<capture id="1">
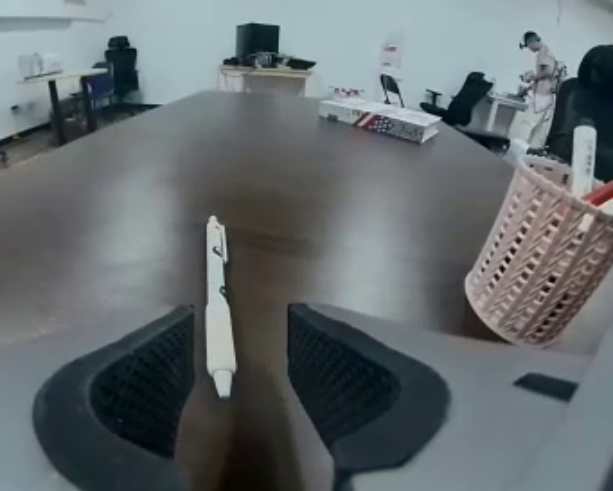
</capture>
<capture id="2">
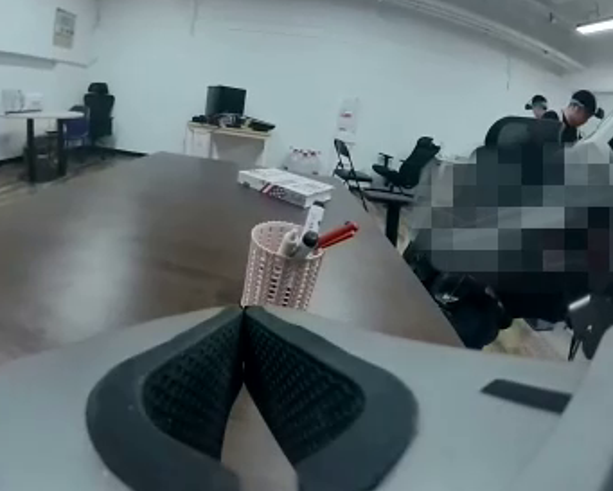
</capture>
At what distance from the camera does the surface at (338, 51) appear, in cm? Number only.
322.0

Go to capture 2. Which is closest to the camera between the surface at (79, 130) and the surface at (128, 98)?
surface at (79, 130)

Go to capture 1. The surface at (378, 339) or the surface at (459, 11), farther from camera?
surface at (459, 11)

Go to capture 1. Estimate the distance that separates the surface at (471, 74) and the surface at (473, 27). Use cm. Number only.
64.4

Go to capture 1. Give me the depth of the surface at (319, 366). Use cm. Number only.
9.6

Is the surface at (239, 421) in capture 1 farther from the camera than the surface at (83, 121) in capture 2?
nope

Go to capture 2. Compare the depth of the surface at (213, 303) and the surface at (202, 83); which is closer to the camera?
surface at (213, 303)

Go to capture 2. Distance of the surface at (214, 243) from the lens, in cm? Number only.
45.8

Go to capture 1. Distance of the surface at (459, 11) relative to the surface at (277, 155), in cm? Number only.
413.8

